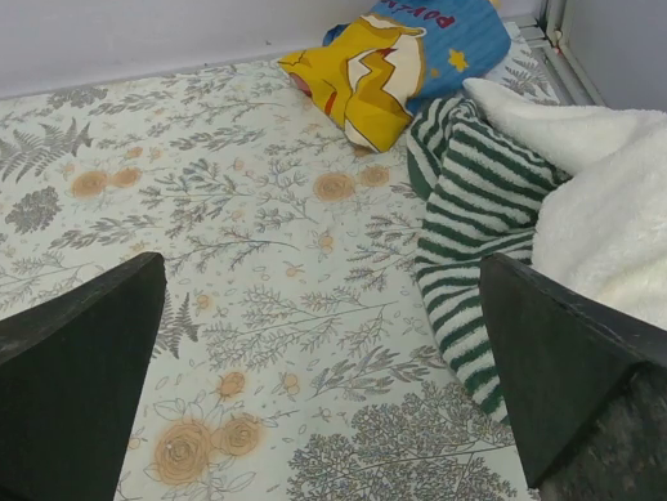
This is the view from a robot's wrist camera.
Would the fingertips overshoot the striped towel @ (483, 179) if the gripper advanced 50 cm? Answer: Yep
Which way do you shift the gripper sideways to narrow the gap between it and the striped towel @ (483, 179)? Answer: Right
